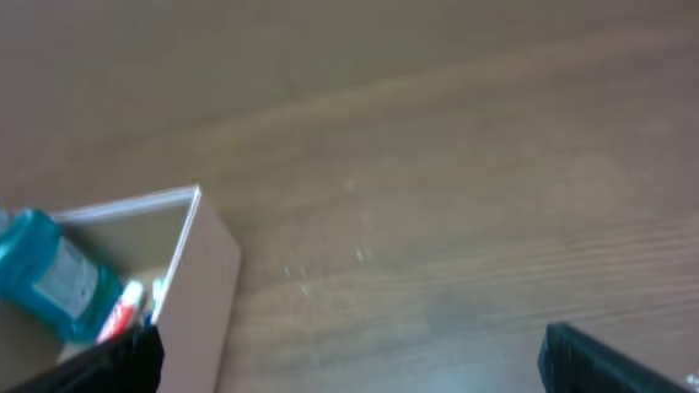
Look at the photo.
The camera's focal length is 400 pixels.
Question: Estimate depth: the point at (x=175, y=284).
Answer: Looks like 30.4 centimeters.

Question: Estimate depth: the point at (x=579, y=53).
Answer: Looks like 57.3 centimeters.

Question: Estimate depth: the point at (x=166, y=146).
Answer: Looks like 65.9 centimeters.

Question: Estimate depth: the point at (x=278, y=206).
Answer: Looks like 48.5 centimeters.

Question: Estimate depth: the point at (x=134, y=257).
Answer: Looks like 43.7 centimeters.

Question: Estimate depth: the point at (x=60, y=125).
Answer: Looks like 67.4 centimeters.

